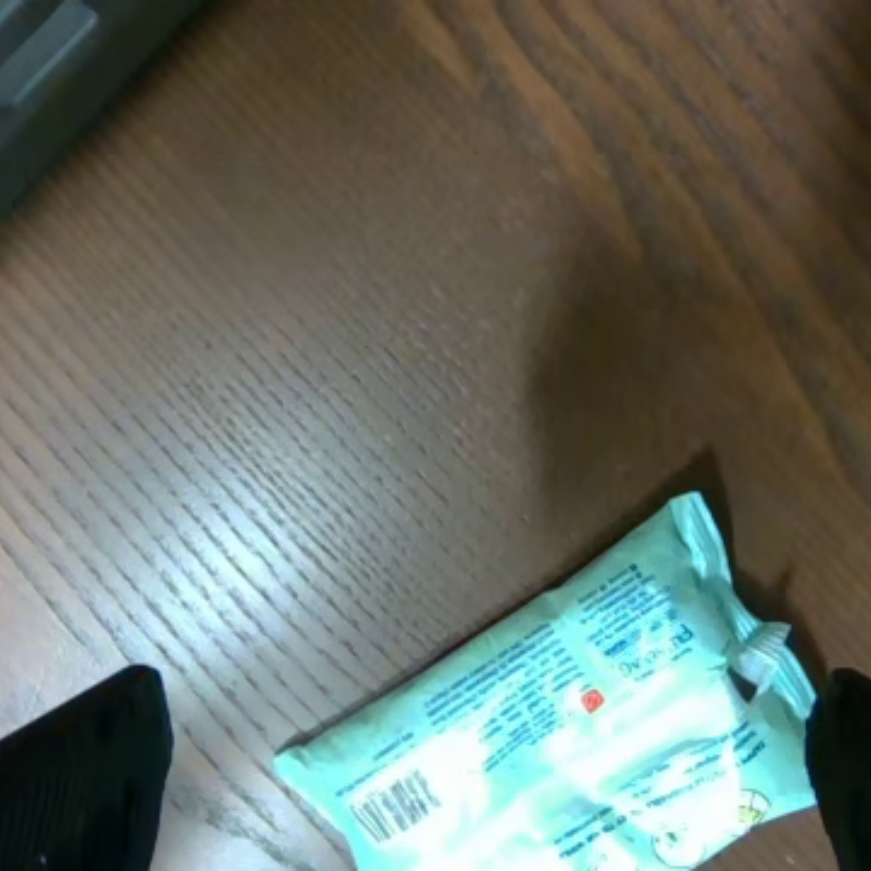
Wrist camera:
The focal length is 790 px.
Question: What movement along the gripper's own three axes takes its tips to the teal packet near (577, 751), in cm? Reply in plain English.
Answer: Looks like 2.4 cm right, 8.4 cm down and 7.0 cm forward.

